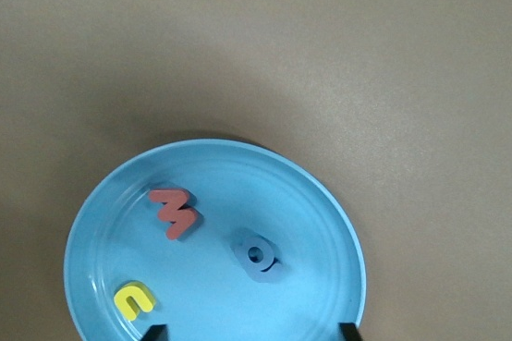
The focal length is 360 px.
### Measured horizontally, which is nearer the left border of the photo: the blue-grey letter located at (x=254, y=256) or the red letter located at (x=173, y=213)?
the red letter

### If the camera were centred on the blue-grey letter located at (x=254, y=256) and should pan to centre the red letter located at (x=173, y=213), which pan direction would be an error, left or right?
right

